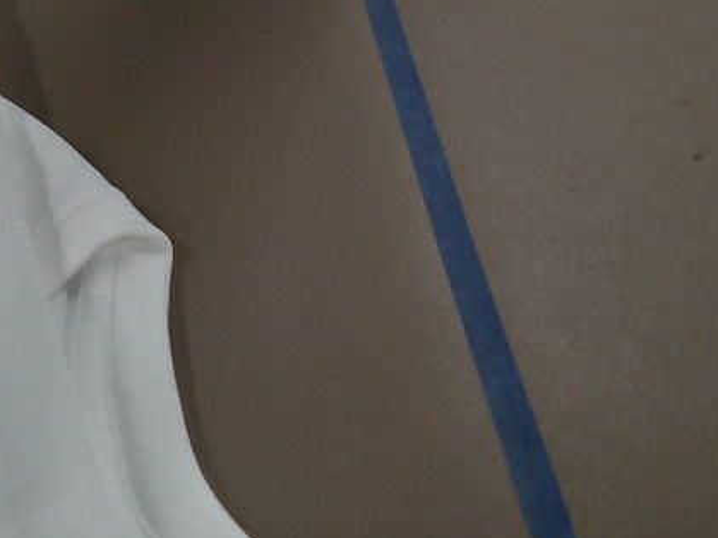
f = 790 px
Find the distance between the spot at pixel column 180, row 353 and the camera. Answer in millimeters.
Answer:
214 millimeters
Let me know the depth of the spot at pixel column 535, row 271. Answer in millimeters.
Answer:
220 millimeters
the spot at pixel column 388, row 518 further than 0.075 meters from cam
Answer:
Yep
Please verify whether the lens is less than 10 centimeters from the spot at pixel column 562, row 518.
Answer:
Nope
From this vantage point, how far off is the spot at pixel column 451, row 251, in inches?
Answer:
8.9 inches
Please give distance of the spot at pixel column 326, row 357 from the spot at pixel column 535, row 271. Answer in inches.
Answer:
2.4 inches
